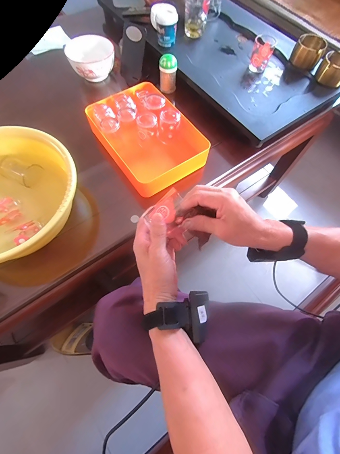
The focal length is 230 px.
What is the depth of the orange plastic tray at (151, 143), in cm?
57.3
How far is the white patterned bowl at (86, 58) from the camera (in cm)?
66.3
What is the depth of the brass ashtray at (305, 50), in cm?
62.7
